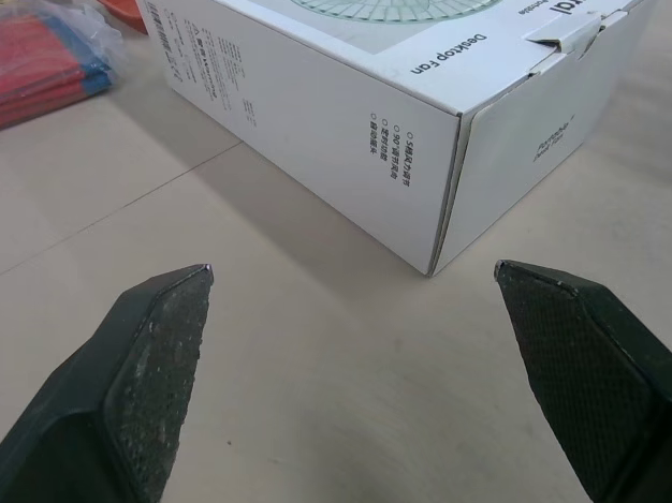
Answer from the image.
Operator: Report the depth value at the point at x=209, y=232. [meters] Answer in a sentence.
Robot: I'd estimate 0.208 m.
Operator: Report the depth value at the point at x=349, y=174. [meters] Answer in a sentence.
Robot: I'd estimate 0.188 m.
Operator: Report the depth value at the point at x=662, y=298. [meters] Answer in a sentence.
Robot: I'd estimate 0.170 m.
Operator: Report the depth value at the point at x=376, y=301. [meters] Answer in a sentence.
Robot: I'd estimate 0.175 m.
